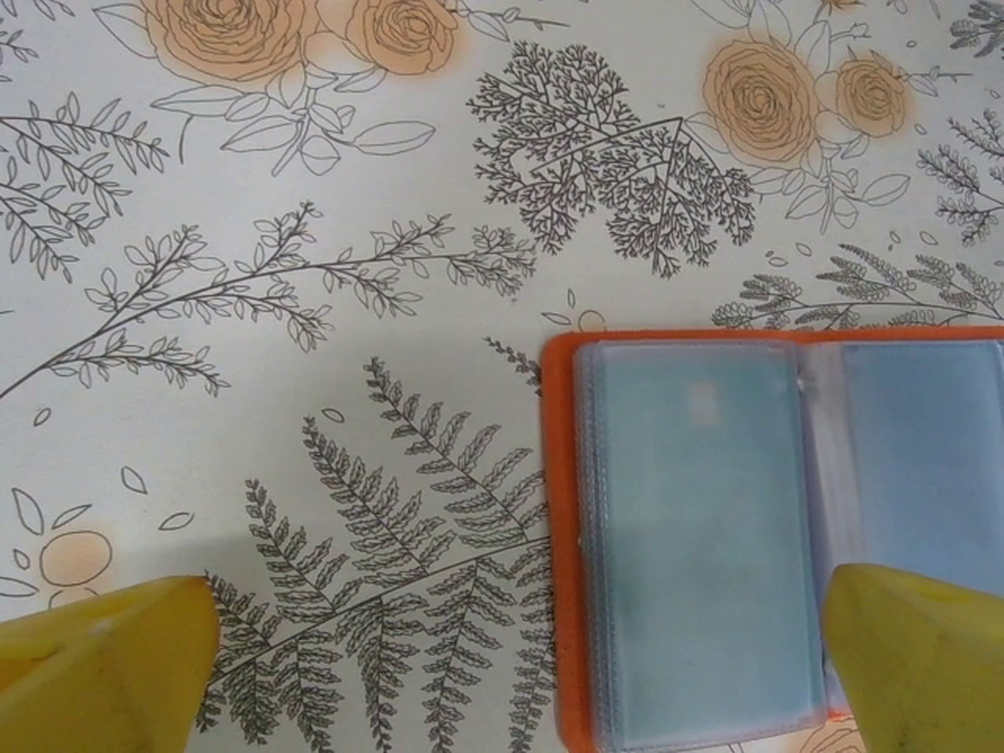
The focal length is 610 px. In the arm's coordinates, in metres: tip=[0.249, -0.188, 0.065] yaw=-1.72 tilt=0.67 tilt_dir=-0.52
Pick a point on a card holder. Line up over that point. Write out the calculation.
Card holder: pixel (706, 654)
Going straight down, the gripper lands at: (456, 561)
Gap right in the image ~ 0.057 m
Gap up in the image ~ -0.023 m
Image right, in the arm's axes = (cos(yaw), sin(yaw)) = (cos(-1.72), sin(-1.72)) = (-0.149, -0.989)
Image up, in the arm's axes = (-sin(yaw), cos(yaw)) = (0.989, -0.149)
Move = gap right * image right + gap up * image up = 0.057 * (-0.149, -0.989) + (-0.023) * (0.989, -0.149) = (-0.031, -0.053) m
New position = tip + move = (0.249, -0.188) + (-0.031, -0.053) = (0.218, -0.241) m
Length of the move = sqrt((-0.031)**2 + (-0.053)**2) = 0.061 m
Lined up before the move (within 0.02 m)? 0.061 >= 0.02, so no
